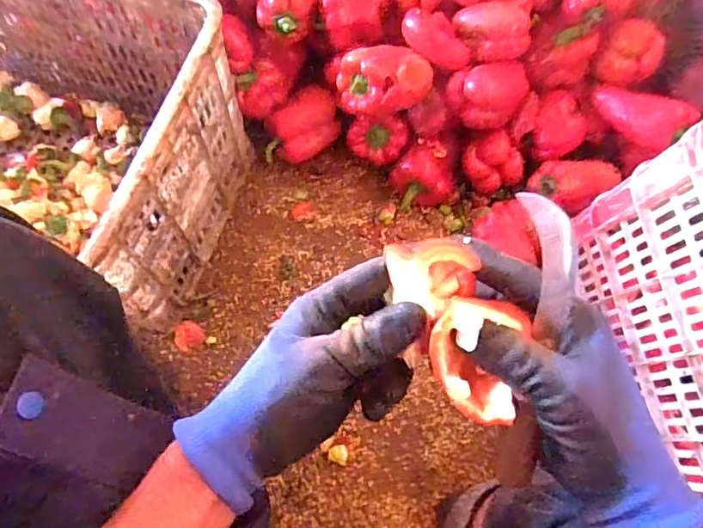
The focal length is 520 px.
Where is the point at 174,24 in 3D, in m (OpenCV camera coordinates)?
(-0.214, -0.289, 0.628)

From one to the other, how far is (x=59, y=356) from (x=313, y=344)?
0.493 ft

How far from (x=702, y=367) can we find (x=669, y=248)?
4.81 inches

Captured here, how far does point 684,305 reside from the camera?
1.723 ft

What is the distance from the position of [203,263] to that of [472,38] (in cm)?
49.5

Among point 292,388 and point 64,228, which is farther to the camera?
point 64,228

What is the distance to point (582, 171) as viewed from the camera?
29.60 inches

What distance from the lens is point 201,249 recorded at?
2.497 ft

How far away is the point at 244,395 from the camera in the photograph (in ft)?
0.949

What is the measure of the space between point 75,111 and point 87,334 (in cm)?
63.7

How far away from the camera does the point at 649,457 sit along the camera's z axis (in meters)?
0.271

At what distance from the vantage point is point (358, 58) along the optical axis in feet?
2.226

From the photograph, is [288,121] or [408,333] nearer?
[408,333]

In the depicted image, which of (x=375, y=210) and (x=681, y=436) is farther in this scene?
(x=375, y=210)

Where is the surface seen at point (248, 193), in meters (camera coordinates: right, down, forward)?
(-0.164, -0.112, 0.833)

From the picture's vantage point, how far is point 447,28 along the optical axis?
69.6 cm

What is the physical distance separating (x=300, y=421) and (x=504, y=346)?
120 mm

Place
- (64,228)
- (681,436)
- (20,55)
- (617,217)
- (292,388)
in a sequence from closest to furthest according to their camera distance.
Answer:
(292,388) → (681,436) → (617,217) → (64,228) → (20,55)

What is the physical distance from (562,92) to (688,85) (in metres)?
0.190

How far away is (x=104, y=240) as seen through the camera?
481 mm

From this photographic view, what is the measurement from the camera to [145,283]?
61.1cm

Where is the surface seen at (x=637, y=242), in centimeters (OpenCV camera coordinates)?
(32.2, -2.4, 58.6)

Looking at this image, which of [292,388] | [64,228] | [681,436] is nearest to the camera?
[292,388]
